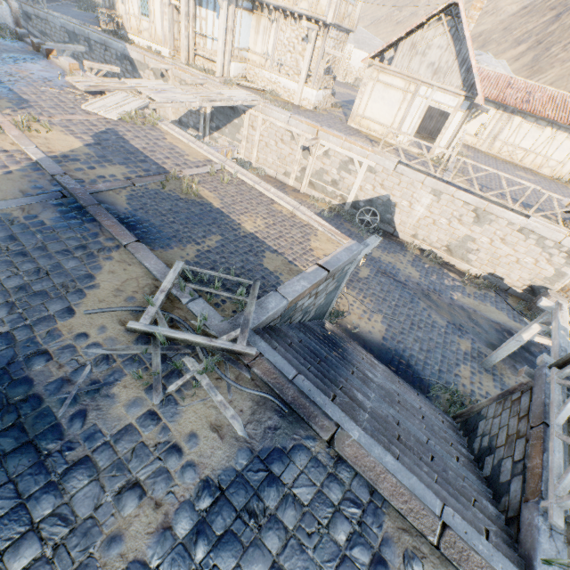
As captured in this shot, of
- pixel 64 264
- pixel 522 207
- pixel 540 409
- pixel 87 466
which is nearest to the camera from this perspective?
pixel 87 466

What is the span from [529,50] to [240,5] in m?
63.2

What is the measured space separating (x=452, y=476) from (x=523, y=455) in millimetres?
1357

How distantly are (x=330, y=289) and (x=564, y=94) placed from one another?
26054 mm

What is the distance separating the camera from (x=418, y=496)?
335cm

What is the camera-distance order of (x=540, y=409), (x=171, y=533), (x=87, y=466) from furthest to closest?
1. (x=540, y=409)
2. (x=87, y=466)
3. (x=171, y=533)

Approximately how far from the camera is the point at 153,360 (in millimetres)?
3748

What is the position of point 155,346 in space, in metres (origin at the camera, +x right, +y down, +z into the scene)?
(-1.78, 0.84, 3.91)

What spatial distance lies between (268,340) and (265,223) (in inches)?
132

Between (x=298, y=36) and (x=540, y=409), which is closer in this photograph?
(x=540, y=409)

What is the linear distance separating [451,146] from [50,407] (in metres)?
18.5

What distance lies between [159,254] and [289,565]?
4775mm

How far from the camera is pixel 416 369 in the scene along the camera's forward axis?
9055mm

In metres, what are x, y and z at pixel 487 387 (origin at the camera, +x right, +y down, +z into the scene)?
(6.54, 3.32, 9.20)

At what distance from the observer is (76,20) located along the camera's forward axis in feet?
61.9

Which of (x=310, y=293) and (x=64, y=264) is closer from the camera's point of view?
(x=64, y=264)

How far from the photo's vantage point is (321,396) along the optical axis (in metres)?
3.97

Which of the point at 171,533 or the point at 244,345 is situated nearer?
the point at 171,533

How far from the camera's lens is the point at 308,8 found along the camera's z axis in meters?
14.7

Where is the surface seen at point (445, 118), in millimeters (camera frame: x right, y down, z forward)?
(10735, -11092, 19031)

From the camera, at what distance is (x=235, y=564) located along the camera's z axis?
2604 mm

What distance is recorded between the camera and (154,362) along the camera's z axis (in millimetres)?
3732

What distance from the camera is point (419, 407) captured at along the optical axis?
6.78m
